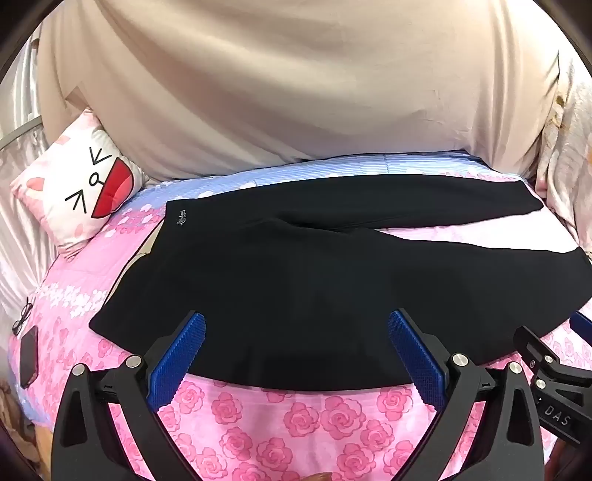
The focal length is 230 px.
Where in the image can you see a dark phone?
[28,357]

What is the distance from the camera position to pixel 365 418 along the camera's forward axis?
0.480 feet

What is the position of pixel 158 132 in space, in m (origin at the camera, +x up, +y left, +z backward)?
(0.291, 0.348, -0.444)

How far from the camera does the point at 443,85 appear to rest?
0.309m

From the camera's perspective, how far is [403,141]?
1.465 feet

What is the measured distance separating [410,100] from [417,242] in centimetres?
30.1

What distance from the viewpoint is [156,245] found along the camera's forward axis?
358mm

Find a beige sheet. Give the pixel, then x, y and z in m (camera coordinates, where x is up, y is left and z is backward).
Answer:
(296, 92), at (0.286, 0.002, -0.351)

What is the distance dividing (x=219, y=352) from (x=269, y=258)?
130 mm

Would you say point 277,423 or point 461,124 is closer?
point 277,423

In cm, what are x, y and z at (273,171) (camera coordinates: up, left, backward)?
(18.6, 5.7, -53.2)

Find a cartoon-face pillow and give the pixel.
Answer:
(81, 184)

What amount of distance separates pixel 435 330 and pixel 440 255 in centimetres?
11.1

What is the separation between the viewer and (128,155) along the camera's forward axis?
0.510m

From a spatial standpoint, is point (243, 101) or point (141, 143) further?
point (141, 143)

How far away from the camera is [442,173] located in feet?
1.437

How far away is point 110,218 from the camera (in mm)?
517

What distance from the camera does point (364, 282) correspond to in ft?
0.814

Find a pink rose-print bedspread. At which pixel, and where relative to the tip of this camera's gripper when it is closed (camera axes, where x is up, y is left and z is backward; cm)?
[281, 425], offset (-11.4, 1.4, -2.0)

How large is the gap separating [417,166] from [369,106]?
19.8 centimetres

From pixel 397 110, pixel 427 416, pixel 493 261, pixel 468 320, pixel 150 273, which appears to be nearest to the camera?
pixel 427 416
